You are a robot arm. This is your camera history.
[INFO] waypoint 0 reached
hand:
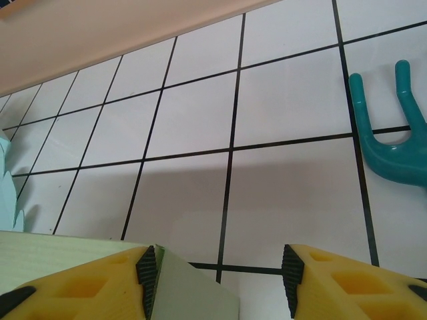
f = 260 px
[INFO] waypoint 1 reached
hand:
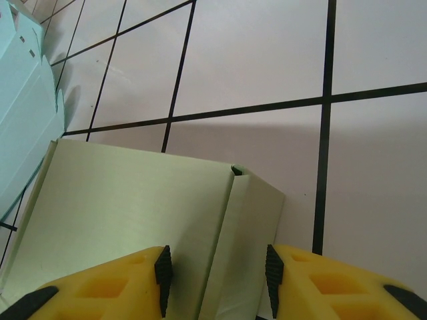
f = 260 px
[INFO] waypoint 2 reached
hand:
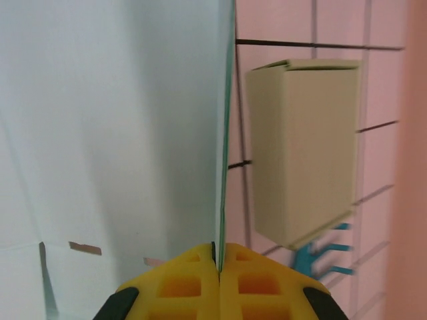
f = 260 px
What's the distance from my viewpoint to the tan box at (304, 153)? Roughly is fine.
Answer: About 0.21 metres.
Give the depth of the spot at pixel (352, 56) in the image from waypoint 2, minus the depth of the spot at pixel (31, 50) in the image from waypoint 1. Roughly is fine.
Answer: -0.09 metres.
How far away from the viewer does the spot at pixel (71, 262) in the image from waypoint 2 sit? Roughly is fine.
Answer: About 0.18 metres.
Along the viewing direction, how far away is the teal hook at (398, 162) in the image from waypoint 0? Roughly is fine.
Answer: About 0.17 metres.
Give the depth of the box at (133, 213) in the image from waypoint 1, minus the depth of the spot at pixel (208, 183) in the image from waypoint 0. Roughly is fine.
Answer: -0.12 metres.
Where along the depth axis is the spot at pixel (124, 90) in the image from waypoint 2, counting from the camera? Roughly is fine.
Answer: About 0.17 metres.
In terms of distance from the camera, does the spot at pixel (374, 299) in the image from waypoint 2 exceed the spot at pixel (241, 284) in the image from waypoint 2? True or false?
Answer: True.
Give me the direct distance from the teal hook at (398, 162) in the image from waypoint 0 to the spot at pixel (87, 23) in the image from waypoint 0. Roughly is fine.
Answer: About 0.46 metres.
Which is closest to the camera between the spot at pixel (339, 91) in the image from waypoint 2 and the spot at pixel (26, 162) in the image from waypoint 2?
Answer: The spot at pixel (26, 162) in the image from waypoint 2.
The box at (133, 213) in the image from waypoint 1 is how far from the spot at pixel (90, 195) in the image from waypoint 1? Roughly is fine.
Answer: About 0.04 metres.
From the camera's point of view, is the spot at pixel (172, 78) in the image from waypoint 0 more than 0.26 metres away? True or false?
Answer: True.
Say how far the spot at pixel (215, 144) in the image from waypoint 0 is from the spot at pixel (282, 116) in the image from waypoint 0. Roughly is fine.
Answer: About 0.07 metres.
